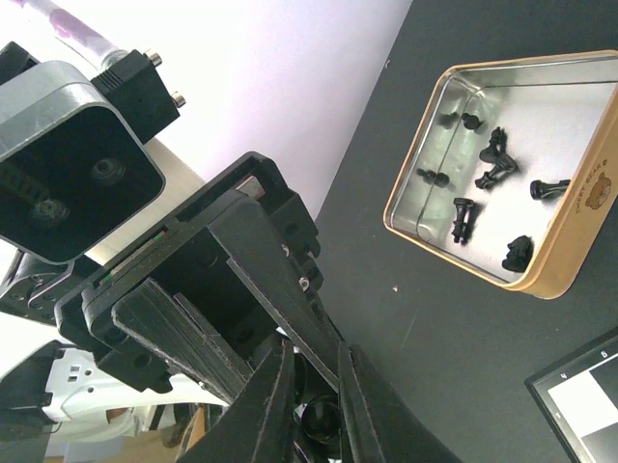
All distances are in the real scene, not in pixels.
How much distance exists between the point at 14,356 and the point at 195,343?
0.259 meters

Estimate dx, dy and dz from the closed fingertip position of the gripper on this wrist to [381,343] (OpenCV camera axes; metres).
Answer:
(0.091, 0.102, 0.364)

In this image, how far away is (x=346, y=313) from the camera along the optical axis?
1.761 ft

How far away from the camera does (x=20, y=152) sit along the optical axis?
8.6 centimetres

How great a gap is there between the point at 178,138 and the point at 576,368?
1.954 feet

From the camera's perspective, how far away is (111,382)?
1.279ft

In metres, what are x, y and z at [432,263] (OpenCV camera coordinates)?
(0.142, 0.035, 0.422)

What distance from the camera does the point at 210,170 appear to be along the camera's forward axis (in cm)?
66.3

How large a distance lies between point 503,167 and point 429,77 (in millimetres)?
203

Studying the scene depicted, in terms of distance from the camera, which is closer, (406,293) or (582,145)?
(582,145)

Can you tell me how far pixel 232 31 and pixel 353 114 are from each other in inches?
10.14

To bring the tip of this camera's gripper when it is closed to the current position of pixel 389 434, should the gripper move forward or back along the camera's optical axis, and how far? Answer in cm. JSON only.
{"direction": "back", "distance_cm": 4.1}

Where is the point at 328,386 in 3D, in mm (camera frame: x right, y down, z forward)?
(6, 40, 97)

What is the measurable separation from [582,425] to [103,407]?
0.426 metres

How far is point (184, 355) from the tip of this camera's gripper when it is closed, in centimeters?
4.4

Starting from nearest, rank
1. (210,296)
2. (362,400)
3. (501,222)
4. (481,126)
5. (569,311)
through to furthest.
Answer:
(362,400) < (210,296) < (569,311) < (501,222) < (481,126)

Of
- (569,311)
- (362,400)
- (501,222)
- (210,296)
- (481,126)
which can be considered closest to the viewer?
(362,400)

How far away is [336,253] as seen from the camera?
0.598 m

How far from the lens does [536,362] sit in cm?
30.1

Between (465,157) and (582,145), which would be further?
(465,157)

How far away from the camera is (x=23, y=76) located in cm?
9.6

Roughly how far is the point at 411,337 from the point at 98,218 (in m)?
0.378

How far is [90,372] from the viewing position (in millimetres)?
396

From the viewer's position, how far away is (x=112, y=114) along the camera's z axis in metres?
0.096

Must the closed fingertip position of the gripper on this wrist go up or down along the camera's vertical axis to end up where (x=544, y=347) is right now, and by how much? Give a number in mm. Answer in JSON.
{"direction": "down", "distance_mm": 59}

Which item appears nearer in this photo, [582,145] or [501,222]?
[582,145]

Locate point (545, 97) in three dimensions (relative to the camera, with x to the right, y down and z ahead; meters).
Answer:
(0.222, -0.125, 0.345)
